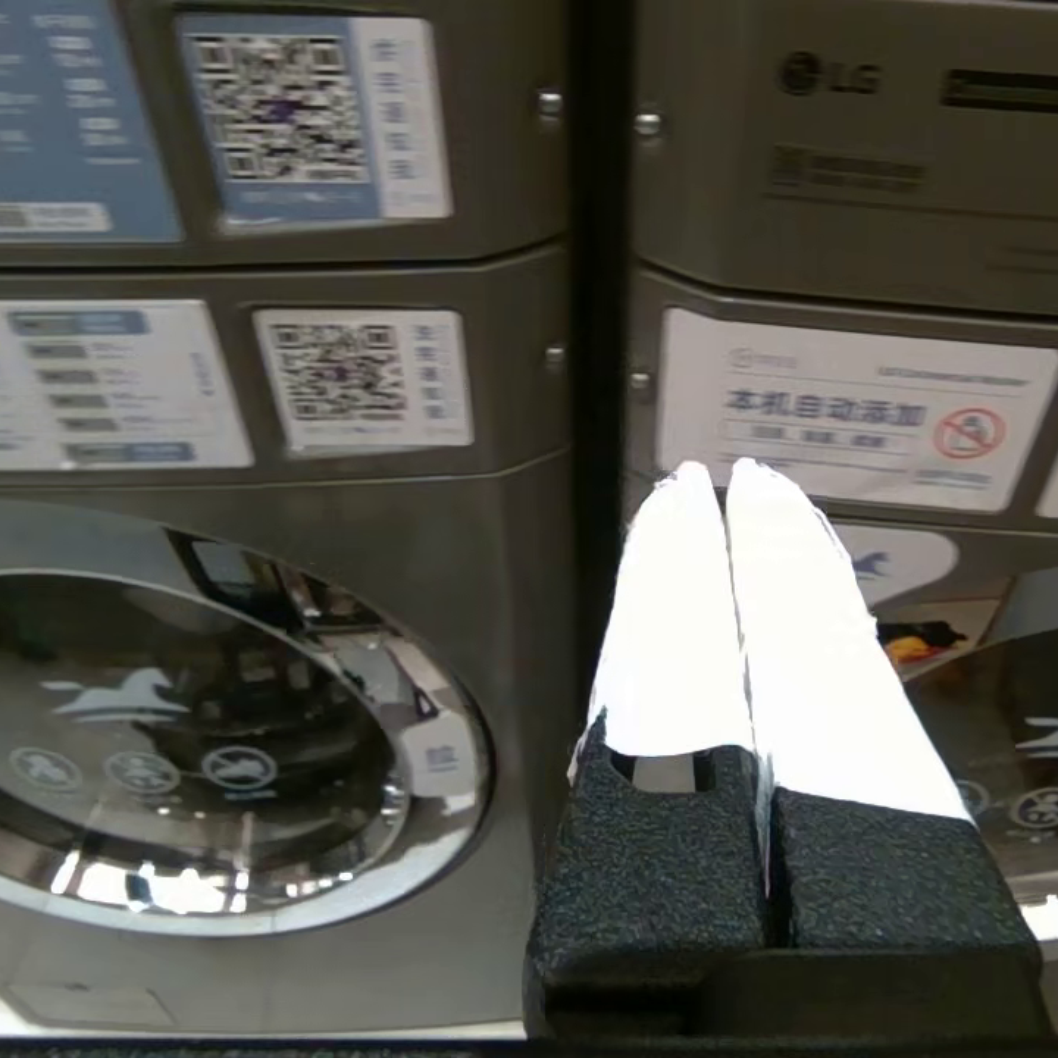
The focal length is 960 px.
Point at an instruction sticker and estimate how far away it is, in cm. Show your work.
Position in the image: (883, 416)
Edges: (663, 393), (1035, 433)
Span in pixels = sqrt((1035 - 663)^2 + (433 - 393)^2) = 374 px
Real span: about 19.5 cm
Distance = focal length * real span / span in pixels = 960 * 19.5 / 374 = 50.1 cm
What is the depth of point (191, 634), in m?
0.66
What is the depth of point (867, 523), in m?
0.55
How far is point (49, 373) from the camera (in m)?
0.49
